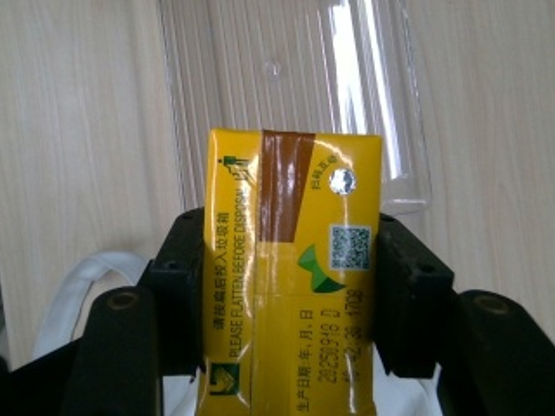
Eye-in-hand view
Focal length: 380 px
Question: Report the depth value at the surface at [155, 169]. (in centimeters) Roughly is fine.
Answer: Somewhere near 29 centimeters.

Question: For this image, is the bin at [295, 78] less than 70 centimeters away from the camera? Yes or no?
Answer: yes

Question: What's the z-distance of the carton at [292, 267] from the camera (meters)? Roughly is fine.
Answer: Looks like 0.08 meters.

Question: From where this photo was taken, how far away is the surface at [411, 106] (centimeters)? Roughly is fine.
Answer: 33 centimeters.

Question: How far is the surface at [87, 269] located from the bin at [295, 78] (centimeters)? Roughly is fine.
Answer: About 22 centimeters.

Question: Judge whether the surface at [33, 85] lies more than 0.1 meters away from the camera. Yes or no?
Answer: yes

